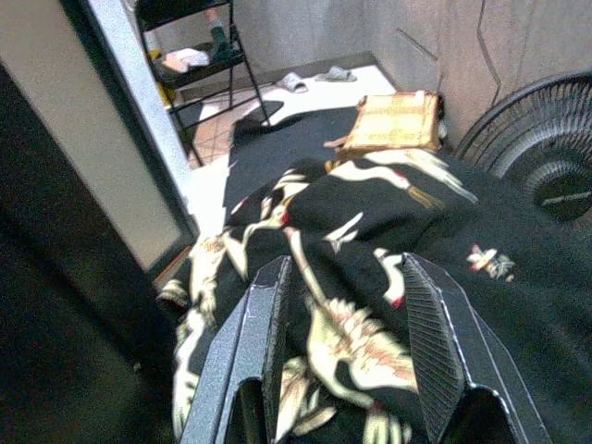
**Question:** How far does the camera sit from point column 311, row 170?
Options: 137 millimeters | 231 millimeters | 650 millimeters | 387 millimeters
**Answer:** 387 millimeters

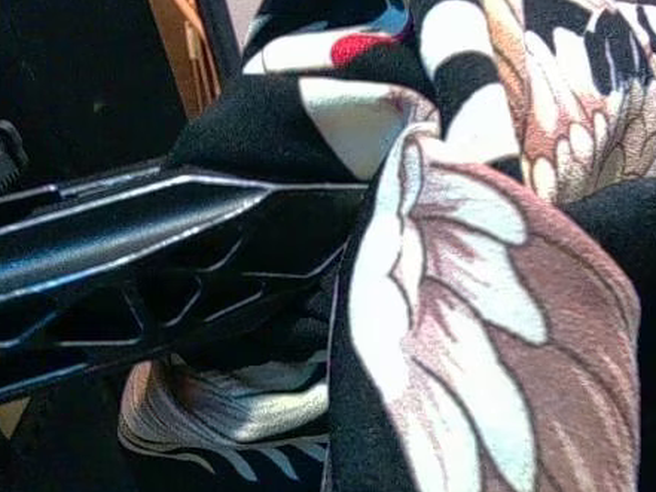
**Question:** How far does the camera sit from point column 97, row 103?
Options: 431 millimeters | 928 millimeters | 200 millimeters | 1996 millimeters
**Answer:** 431 millimeters

